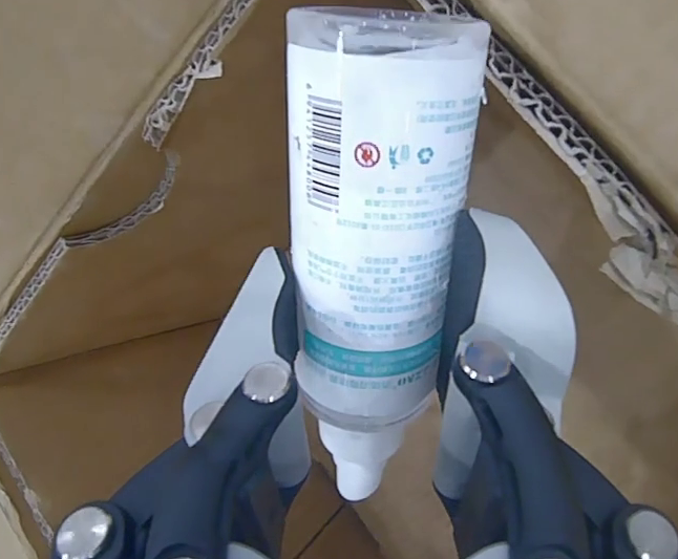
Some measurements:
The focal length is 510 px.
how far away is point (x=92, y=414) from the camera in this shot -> It's 24.3 centimeters away.
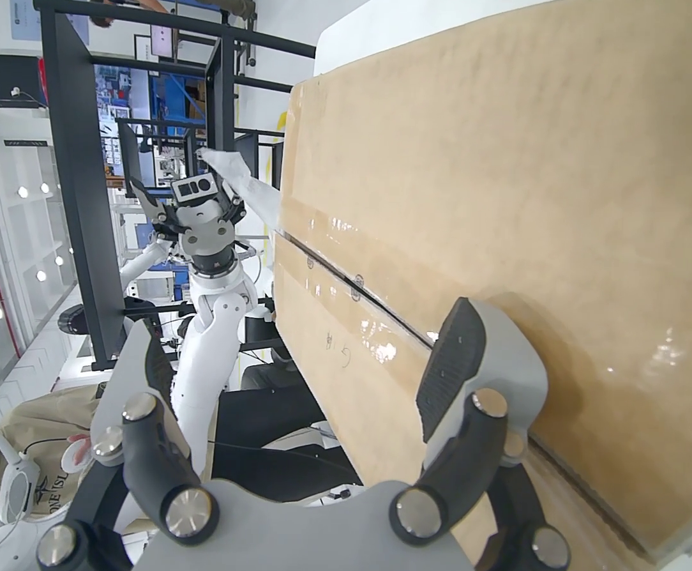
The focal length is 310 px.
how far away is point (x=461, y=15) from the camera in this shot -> It's 28.9 centimeters away.
